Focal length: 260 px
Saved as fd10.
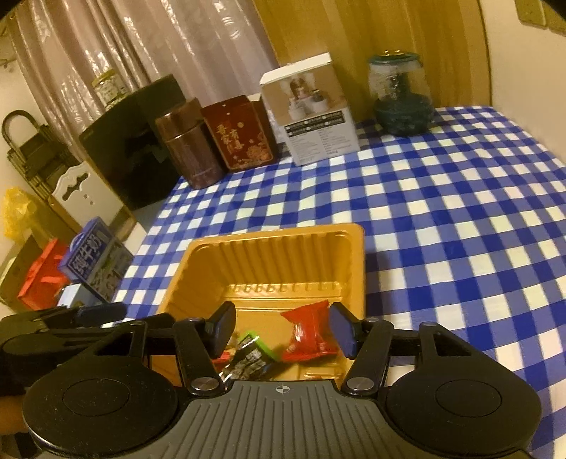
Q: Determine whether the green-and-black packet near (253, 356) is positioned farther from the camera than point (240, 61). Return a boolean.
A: False
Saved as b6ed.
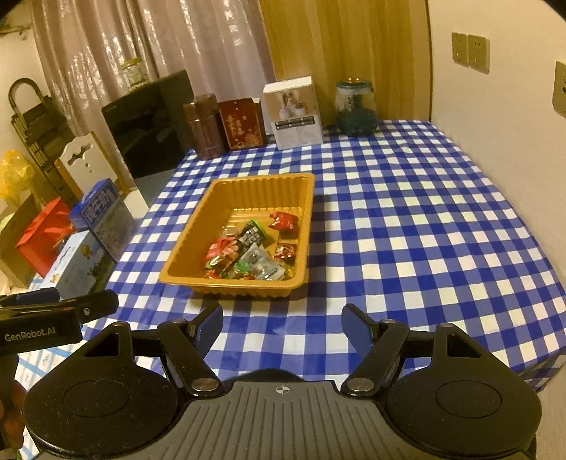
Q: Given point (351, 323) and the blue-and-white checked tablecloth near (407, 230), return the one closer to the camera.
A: point (351, 323)
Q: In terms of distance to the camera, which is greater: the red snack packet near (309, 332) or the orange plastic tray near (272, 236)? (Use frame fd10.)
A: orange plastic tray
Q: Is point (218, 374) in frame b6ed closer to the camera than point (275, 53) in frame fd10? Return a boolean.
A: True
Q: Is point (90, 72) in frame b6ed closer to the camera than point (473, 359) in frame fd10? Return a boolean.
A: False
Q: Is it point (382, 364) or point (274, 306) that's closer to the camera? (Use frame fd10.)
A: point (382, 364)
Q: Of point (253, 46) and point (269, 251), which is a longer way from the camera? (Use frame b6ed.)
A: point (253, 46)
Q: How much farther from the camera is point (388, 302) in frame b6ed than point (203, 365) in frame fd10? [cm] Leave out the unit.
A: 26.8
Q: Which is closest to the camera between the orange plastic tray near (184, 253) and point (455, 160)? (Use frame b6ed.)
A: orange plastic tray near (184, 253)
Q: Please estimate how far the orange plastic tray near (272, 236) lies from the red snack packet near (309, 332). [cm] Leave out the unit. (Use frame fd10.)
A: 11.0
